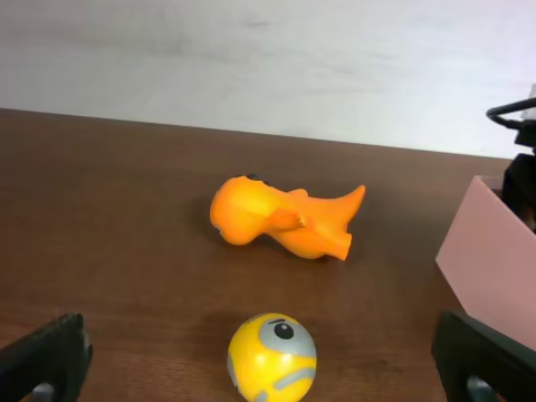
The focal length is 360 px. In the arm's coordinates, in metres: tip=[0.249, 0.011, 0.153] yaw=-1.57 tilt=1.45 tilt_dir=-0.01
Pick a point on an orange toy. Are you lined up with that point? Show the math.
Orange toy: at (304, 221)
Going straight down, the gripper lands: below the picture
Gap right in the picture ~ 0.046 m
Gap up in the picture ~ 0.198 m
Picture right, in the arm's axes = (cos(yaw), sin(yaw)) = (cos(-1.57), sin(-1.57)) = (0.001, -1.000)
Picture up, in the arm's axes = (-sin(yaw), cos(yaw)) = (1.000, 0.001)
Move = gap right * picture right + gap up * picture up = 0.046 * (0.001, -1.000) + 0.198 * (1.000, 0.001) = (0.198, -0.046) m
Target = tip + move = (0.249, 0.011) + (0.198, -0.046) = (0.447, -0.035) m
Length of the move = sqrt(0.198**2 + (-0.046)**2) = 0.203 m
Lined up (within 0.02 m)? 0.203 >= 0.02, so no
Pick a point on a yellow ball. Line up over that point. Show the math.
Yellow ball: at (271, 347)
Going straight down, the gripper lands: below the picture
Gap right in the picture ~ 0.016 m
Gap up in the picture ~ 0.074 m
Picture right, in the arm's axes = (cos(yaw), sin(yaw)) = (cos(-1.57), sin(-1.57)) = (0.001, -1.000)
Picture up, in the arm's axes = (-sin(yaw), cos(yaw)) = (1.000, 0.001)
Move = gap right * picture right + gap up * picture up = 0.016 * (0.001, -1.000) + 0.074 * (1.000, 0.001) = (0.074, -0.016) m
Target = tip + move = (0.249, 0.011) + (0.074, -0.016) = (0.323, -0.005) m
Length of the move = sqrt(0.074**2 + (-0.016)**2) = 0.076 m
Lined up before the move (within 0.02 m)? 0.076 >= 0.02, so no
